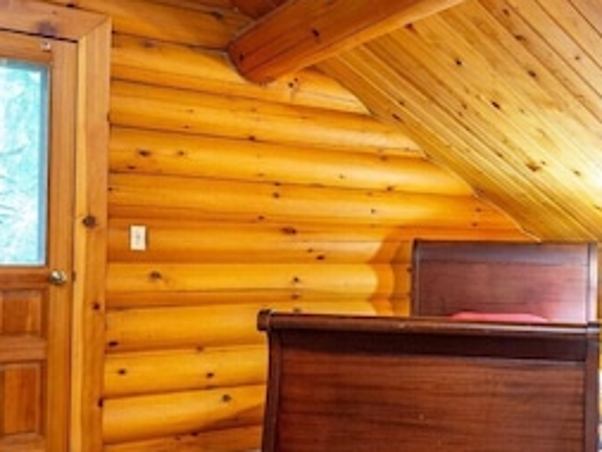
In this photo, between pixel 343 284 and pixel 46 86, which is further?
pixel 343 284

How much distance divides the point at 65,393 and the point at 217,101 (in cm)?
159

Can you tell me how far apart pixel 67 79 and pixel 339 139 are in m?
1.44

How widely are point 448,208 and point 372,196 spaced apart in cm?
54

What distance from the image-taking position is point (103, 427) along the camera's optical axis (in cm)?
395

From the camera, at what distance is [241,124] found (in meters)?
4.37

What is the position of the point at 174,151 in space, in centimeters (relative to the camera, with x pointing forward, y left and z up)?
(420, 59, 35)

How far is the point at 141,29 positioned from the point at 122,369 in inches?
63.0

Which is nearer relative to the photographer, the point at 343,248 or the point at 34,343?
the point at 34,343

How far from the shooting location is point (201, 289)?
13.9 ft

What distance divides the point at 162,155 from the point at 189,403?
1.23 m

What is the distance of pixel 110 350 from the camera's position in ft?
13.1

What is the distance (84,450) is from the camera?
3891 mm

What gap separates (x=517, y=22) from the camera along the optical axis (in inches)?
130

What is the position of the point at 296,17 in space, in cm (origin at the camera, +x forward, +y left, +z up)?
(376, 0, 90)

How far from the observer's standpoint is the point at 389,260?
15.7ft

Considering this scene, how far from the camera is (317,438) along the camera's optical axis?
258 centimetres

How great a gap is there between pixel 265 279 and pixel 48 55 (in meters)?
1.45

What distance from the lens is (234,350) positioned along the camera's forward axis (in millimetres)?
4337

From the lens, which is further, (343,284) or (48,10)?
(343,284)

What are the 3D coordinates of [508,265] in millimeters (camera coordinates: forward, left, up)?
(4361, -1126, -211)
